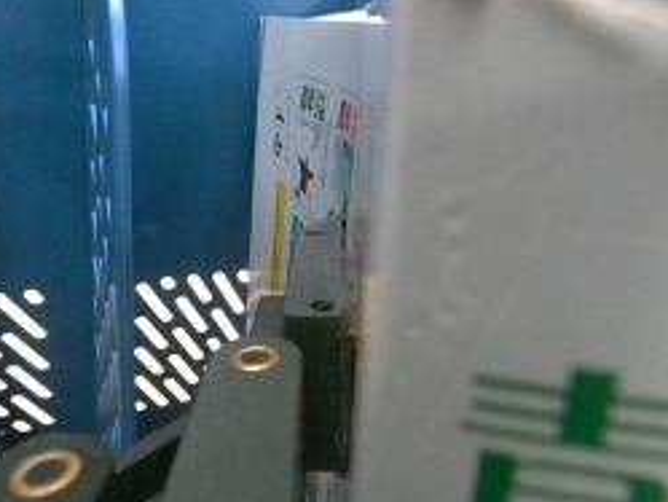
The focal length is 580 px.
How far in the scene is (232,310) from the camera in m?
0.264

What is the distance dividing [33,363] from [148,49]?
141 mm

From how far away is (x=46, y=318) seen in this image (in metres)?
0.226

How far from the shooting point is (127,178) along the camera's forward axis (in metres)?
0.102

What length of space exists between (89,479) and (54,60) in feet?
0.466

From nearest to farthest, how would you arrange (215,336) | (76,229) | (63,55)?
(63,55), (76,229), (215,336)

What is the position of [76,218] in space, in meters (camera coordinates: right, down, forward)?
(-0.090, -0.011, 0.203)

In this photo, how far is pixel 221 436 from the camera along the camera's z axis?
6.6 cm

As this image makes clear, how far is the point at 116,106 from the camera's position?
0.097 m

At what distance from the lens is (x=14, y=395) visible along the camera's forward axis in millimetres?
247

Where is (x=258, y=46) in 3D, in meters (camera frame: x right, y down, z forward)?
(-0.025, -0.067, 0.189)

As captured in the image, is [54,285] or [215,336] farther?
[215,336]

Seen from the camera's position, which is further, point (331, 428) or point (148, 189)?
point (148, 189)

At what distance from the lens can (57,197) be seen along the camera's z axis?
0.196 m

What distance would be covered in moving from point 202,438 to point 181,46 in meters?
0.146

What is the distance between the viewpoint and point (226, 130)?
0.670 ft

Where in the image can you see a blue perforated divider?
(105, 181)

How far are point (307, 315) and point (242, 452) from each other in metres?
0.028
